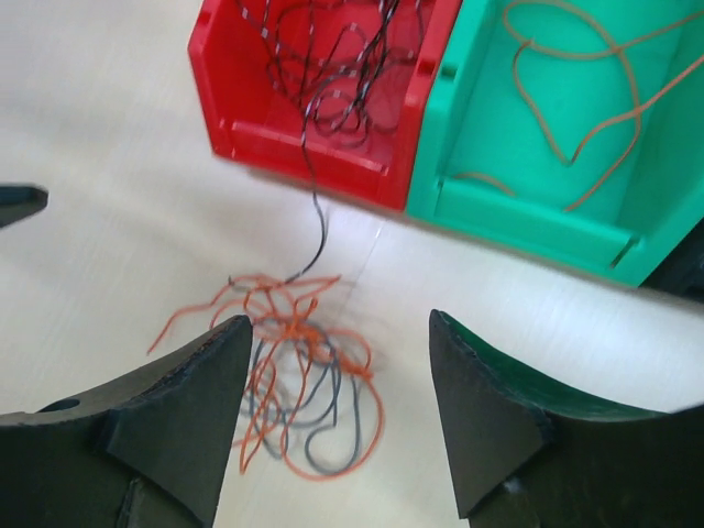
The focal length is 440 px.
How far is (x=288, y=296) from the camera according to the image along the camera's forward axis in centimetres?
27.3

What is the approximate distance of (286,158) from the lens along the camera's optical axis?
0.786 ft

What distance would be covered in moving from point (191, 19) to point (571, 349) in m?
0.324

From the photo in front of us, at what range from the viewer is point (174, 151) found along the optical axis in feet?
0.965

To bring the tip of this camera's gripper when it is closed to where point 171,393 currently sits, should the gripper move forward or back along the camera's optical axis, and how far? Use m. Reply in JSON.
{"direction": "back", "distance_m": 0.066}

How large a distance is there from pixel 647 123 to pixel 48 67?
0.400 m

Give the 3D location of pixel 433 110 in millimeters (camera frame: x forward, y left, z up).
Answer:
(184, -34, 67)

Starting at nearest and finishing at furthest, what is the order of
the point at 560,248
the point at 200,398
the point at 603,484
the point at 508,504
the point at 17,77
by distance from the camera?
the point at 603,484, the point at 508,504, the point at 200,398, the point at 560,248, the point at 17,77

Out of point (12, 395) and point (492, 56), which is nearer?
point (492, 56)

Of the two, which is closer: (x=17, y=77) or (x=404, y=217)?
(x=404, y=217)

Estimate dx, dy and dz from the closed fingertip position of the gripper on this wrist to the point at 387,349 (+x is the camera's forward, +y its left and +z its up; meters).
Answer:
(0.111, -0.025, -0.030)

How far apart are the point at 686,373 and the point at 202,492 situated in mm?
250

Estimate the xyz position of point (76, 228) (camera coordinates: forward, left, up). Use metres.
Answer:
(0.305, 0.196, 0.028)

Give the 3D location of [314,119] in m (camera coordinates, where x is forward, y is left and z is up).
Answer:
(0.272, 0.025, 0.093)

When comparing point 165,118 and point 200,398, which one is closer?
point 200,398

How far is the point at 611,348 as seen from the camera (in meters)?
0.238

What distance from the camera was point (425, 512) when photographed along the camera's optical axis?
251mm

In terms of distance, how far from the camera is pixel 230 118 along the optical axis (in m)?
0.243

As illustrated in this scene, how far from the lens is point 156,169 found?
0.971ft

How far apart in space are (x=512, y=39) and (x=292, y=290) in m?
0.199

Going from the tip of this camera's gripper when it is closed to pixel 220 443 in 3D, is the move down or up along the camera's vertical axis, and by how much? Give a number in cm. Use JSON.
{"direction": "down", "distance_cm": 2.7}

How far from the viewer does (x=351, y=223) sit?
0.881 ft

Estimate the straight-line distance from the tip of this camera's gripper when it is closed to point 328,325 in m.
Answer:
0.120

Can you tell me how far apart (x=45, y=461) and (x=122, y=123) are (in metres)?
0.308

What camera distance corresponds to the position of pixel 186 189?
0.291m

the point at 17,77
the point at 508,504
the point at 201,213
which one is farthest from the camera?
the point at 17,77

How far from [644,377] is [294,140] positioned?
0.750 feet
